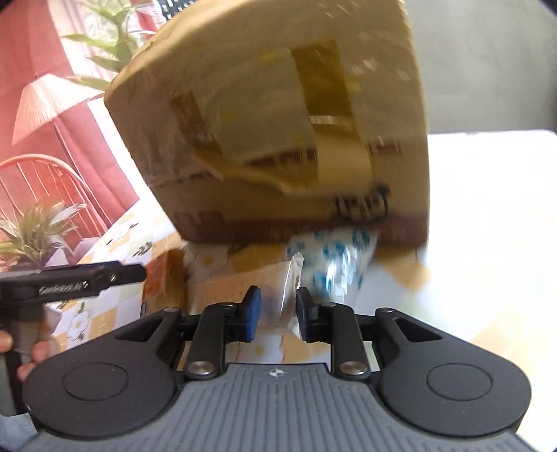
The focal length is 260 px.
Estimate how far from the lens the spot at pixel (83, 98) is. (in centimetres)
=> ~44.9cm.
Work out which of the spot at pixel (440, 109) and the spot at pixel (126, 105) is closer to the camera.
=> The spot at pixel (126, 105).
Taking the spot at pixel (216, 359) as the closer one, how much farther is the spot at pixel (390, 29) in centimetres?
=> ~4.2cm.
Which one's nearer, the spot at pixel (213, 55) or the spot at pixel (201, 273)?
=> The spot at pixel (213, 55).
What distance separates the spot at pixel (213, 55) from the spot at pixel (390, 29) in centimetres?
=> ~11.5cm.
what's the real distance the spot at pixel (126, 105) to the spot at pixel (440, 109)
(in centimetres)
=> ~146.5cm.
